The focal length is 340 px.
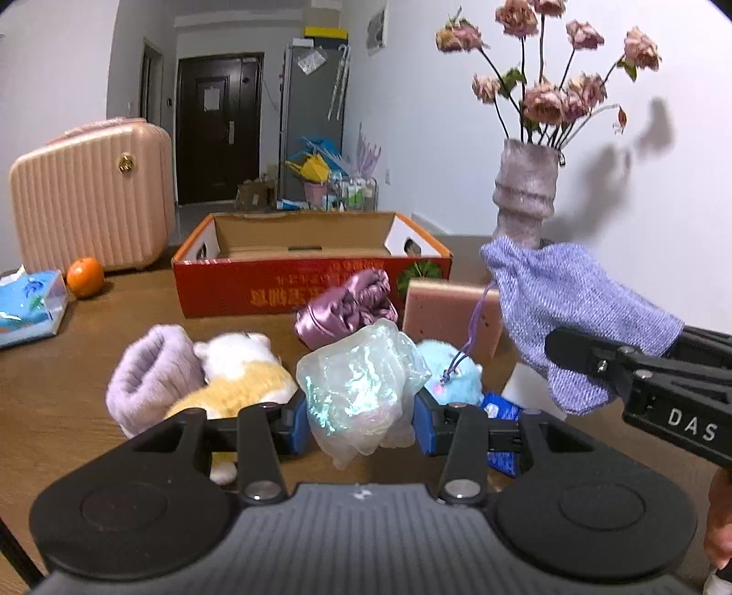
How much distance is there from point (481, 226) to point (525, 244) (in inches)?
20.73

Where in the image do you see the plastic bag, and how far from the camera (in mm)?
(362, 380), 132 mm

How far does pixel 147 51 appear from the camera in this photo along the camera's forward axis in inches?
87.94

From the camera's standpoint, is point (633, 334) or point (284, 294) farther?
point (284, 294)

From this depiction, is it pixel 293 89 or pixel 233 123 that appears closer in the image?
pixel 293 89

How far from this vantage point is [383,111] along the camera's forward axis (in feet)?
6.204

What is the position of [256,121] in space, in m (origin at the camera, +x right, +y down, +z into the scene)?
(-1.465, -2.520, 4.011)

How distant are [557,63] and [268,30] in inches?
173.93

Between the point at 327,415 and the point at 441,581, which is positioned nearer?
the point at 441,581

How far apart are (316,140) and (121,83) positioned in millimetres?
1852

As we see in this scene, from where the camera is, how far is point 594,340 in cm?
13.6

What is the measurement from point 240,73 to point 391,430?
497.4 cm

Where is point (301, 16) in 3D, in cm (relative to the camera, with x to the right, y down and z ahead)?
(-82.4, -377.4, 320.2)

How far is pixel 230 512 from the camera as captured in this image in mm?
50

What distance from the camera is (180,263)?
0.334m

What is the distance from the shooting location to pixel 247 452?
0.074m

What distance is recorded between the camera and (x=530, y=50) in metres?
0.709

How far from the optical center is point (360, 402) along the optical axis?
0.412 ft
